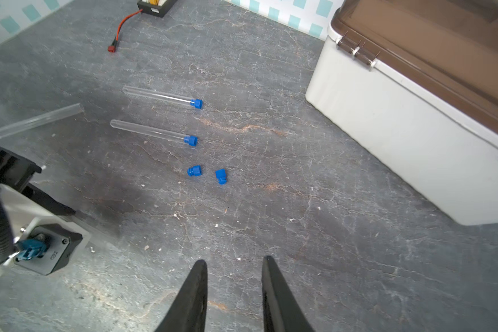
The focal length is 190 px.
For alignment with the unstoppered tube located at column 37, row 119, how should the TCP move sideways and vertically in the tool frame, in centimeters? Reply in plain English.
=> 35.4 cm to the left and 0.3 cm up to line up with the unstoppered tube located at column 37, row 119.
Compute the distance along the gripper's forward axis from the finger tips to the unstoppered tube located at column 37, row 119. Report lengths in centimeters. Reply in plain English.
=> Roughly 27.7 cm ahead of the tips.
